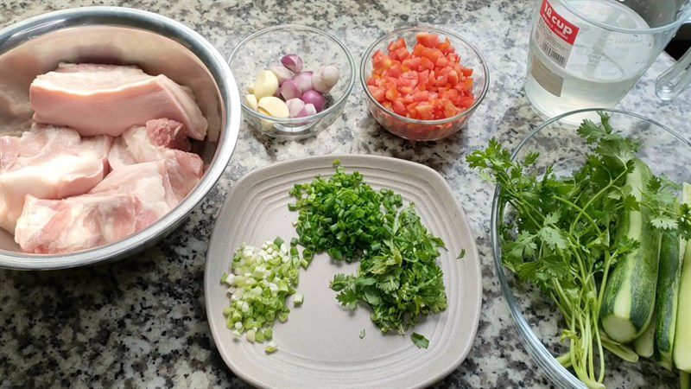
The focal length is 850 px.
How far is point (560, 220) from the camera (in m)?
0.620
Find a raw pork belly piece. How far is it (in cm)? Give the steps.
Pixel: (112, 99)
Endpoints: (29, 92), (199, 108)
Apparent span = sqrt((199 - 29)**2 + (108 - 92)**2) = 171 px
Actual span ~ 12.9 cm
Depth = focal length * actual span / apparent span = 850 * 12.9 / 171 = 64.1 cm
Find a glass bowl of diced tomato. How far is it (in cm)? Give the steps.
Pixel: (422, 82)
Endpoints: (360, 79), (488, 84)
Apparent span = sqrt((488 - 360)**2 + (84 - 79)**2) = 128 px
Actual span ~ 10.7 cm
Depth = focal length * actual span / apparent span = 850 * 10.7 / 128 = 71.1 cm
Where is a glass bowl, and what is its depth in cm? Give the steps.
Pixel: (415, 124)
Endpoints: (369, 107), (486, 66)
Apparent span = sqrt((486 - 369)**2 + (107 - 66)**2) = 124 px
Actual span ~ 10.4 cm
Depth = focal length * actual span / apparent span = 850 * 10.4 / 124 = 71.3 cm
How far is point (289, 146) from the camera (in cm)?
71.4
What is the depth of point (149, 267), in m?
0.639
